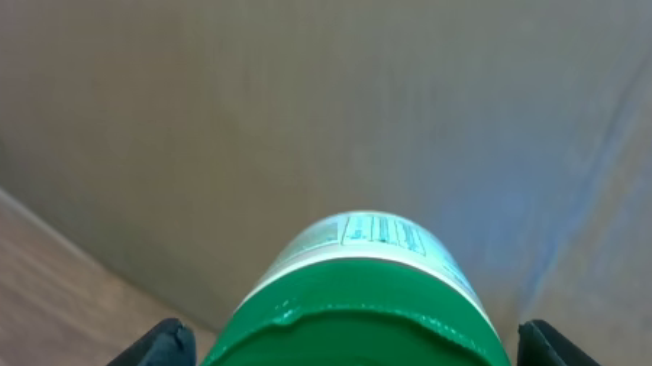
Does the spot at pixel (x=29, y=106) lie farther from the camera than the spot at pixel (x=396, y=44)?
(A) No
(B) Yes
(B)
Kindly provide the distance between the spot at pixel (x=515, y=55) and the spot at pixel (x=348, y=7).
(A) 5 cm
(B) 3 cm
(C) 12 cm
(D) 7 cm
(D)
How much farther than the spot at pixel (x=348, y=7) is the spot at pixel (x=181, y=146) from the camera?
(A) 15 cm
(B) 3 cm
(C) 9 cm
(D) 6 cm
(C)
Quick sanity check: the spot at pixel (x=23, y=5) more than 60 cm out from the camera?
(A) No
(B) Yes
(A)
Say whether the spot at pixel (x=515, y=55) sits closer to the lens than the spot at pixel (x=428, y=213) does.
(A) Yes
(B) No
(A)
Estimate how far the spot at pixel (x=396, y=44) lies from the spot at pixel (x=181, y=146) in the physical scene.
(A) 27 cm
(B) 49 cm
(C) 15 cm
(C)
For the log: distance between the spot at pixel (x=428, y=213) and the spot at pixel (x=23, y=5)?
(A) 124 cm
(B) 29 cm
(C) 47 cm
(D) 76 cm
(B)
